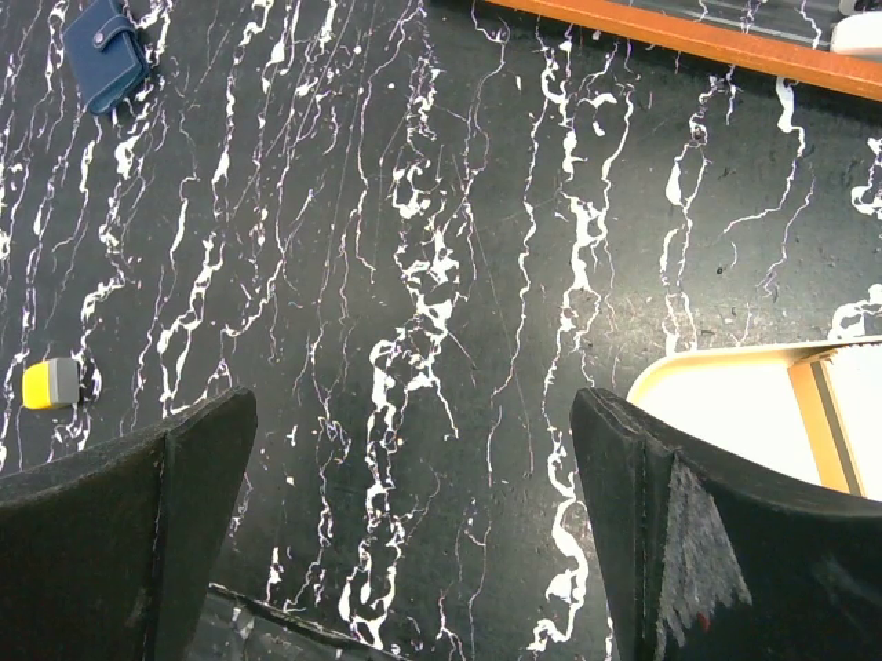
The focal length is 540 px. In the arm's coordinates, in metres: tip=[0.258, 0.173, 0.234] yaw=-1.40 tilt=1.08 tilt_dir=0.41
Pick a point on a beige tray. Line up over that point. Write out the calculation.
Beige tray: pixel (731, 398)
Spot straight below the gripper: (557, 406)
Offset right in the image ~ 0.101 m
Offset up in the image ~ 0.003 m
Image right, in the arm's axes = (cos(yaw), sin(yaw)) = (cos(-1.40), sin(-1.40)) = (0.170, -0.985)
Image up, in the arm's axes = (-sin(yaw), cos(yaw)) = (0.985, 0.170)
Move = offset right * image right + offset up * image up = 0.101 * (0.170, -0.985) + 0.003 * (0.985, 0.170) = (0.020, -0.099) m
Goal = tip + move = (0.258, 0.173) + (0.020, -0.099) = (0.278, 0.074) m
Length of the move = sqrt(0.020**2 + (-0.099)**2) = 0.101 m
Already lined up (within 0.02 m)? 0.101 >= 0.02, so no
